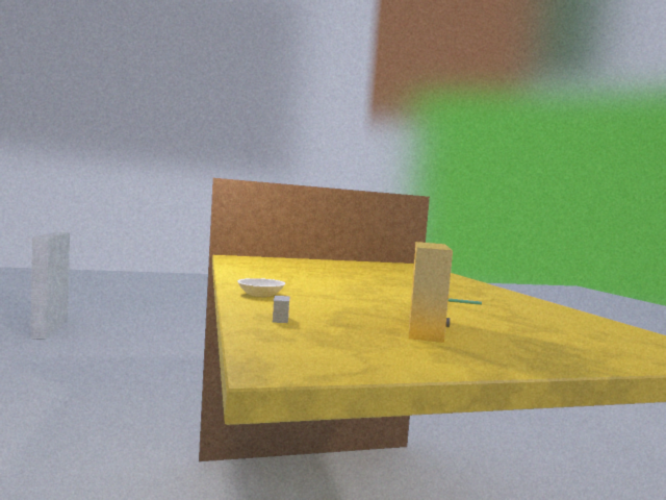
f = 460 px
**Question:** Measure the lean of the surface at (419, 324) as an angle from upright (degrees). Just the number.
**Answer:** 0

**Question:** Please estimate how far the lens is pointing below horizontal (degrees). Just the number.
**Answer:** 5

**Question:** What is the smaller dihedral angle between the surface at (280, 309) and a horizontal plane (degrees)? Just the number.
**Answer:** 90

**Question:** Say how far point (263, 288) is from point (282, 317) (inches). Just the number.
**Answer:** 6

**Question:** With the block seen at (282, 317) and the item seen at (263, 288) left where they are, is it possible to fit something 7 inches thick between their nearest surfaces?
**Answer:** No

